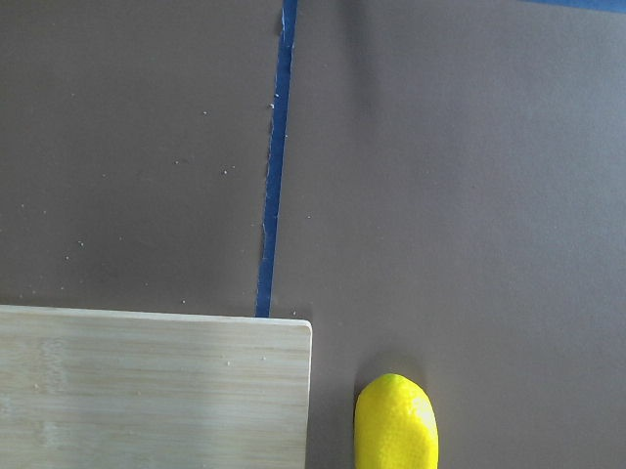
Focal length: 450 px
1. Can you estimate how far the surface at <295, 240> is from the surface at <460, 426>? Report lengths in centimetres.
Around 18.1 centimetres
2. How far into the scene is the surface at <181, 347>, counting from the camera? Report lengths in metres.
Around 0.308 metres
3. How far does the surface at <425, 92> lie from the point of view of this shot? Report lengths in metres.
Around 0.320 metres
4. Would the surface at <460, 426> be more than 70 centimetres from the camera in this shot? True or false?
False
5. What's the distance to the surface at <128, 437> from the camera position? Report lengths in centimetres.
Around 30.9 centimetres
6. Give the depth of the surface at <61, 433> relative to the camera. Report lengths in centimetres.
Around 30.7 centimetres
